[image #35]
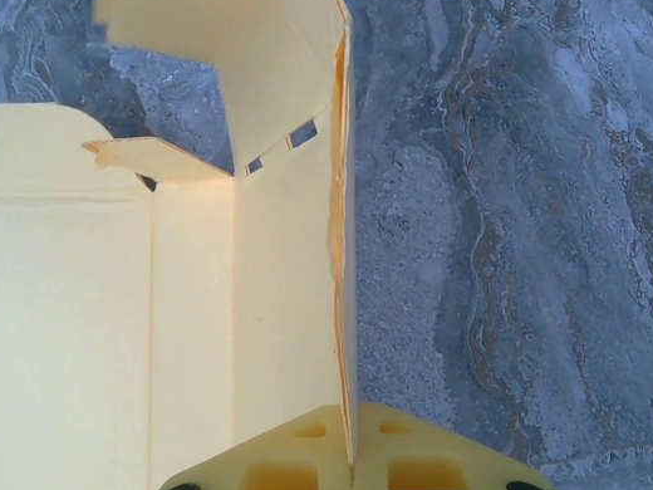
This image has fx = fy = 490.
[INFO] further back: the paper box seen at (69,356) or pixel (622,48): pixel (622,48)
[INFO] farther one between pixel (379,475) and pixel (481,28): pixel (481,28)
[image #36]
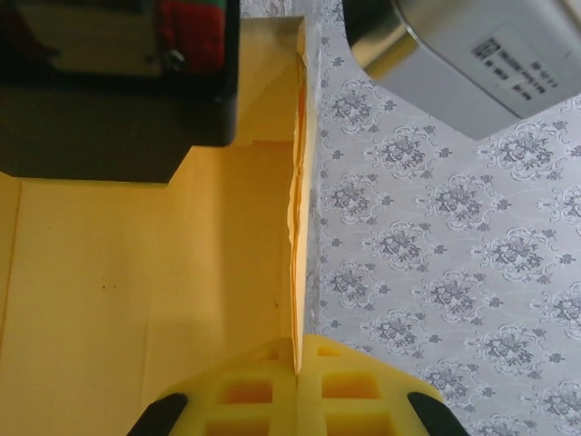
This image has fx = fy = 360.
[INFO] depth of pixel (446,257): 43.1 centimeters
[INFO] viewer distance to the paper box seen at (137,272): 12.4 centimeters
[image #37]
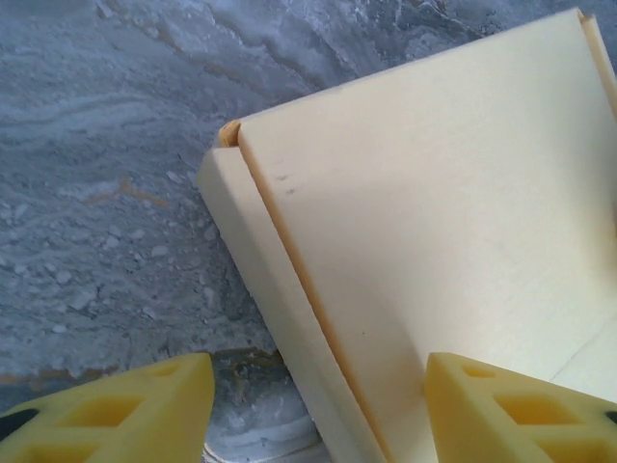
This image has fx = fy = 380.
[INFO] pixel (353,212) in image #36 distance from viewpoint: 46.3 centimeters
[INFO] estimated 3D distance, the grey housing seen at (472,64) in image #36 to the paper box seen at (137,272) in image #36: 11.6 centimeters
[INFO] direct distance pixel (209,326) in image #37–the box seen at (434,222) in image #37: 7.2 centimeters
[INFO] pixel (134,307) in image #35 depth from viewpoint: 20.5 centimeters
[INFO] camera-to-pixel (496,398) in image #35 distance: 22.8 centimeters
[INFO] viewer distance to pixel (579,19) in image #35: 26.7 centimeters
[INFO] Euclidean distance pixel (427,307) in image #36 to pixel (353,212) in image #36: 15.2 centimeters
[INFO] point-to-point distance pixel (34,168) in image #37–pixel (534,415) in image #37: 13.0 centimeters
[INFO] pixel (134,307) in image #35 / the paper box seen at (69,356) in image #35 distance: 3.2 centimeters
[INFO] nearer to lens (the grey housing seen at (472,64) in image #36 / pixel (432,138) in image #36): the grey housing seen at (472,64) in image #36
